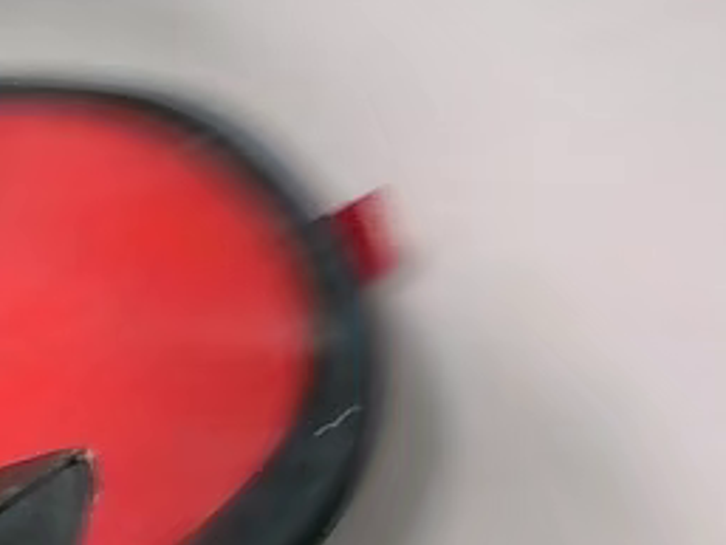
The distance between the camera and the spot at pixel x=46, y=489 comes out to 9.2cm.
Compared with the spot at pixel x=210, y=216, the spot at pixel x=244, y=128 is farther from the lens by 4.2cm.
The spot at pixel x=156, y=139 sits 28.4cm from the camera.
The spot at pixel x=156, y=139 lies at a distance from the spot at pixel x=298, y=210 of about 4.1cm.
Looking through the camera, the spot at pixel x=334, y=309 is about 25.8cm away.
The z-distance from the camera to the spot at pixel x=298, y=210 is 27.5cm.
